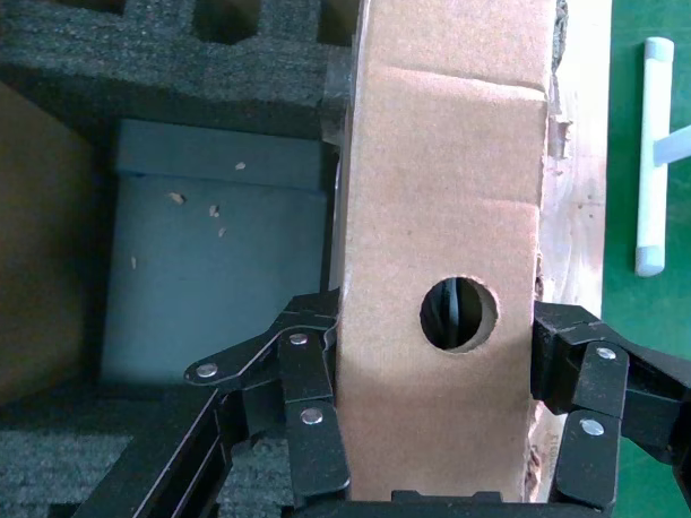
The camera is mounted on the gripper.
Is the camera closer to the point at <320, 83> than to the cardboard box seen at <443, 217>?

No

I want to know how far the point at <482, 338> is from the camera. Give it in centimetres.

12.5 centimetres

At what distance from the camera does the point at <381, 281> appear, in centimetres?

12.3 centimetres

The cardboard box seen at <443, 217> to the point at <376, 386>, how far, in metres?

0.046 metres

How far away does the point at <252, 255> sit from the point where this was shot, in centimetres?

39.1 centimetres

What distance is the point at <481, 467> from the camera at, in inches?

4.9 inches

